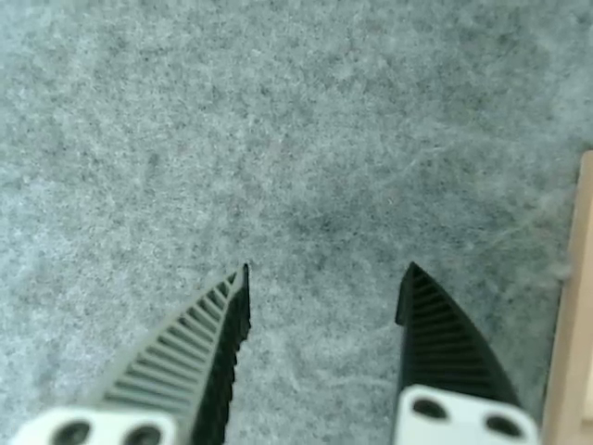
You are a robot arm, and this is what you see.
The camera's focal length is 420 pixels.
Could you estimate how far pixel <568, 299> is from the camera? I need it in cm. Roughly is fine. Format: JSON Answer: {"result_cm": 17}
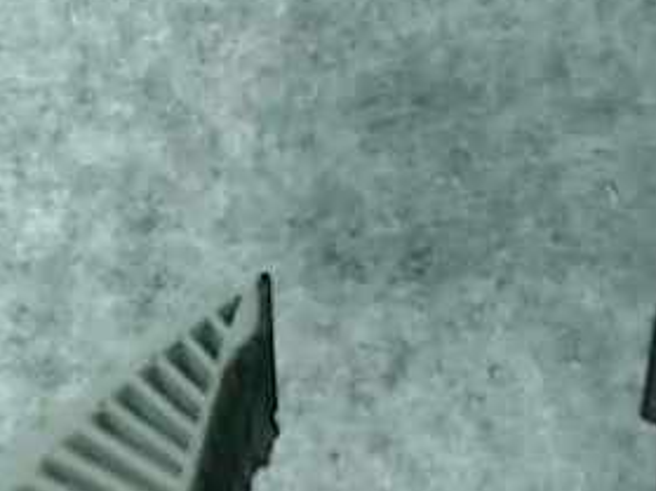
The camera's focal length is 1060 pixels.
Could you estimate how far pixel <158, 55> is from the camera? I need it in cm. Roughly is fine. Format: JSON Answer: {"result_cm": 13}
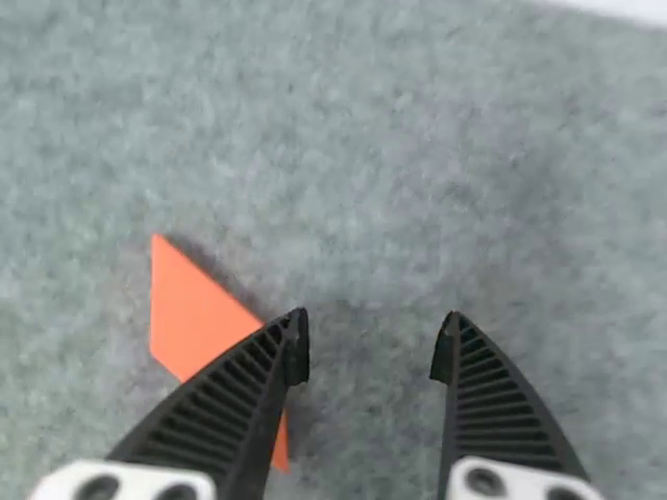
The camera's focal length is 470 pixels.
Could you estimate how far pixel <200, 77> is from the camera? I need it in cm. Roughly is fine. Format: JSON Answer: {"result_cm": 17}
